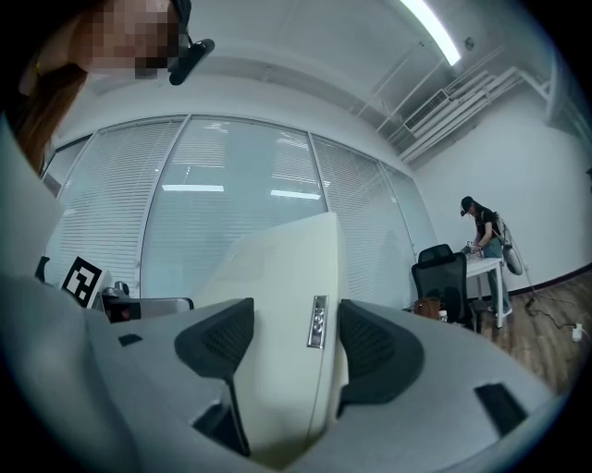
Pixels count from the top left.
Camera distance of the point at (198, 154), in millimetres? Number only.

710

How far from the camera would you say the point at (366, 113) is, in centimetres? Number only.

174.7

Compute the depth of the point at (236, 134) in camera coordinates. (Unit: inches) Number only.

34.3

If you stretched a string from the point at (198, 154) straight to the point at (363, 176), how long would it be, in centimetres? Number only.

140.7

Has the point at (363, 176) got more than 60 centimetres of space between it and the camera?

yes

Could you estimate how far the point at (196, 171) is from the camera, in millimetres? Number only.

676

